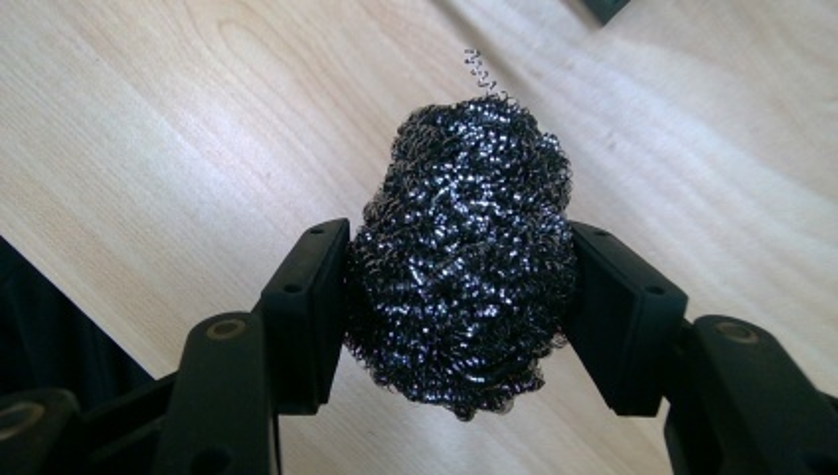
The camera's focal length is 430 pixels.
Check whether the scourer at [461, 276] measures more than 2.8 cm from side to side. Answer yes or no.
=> yes
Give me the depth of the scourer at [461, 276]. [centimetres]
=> 7.7 cm
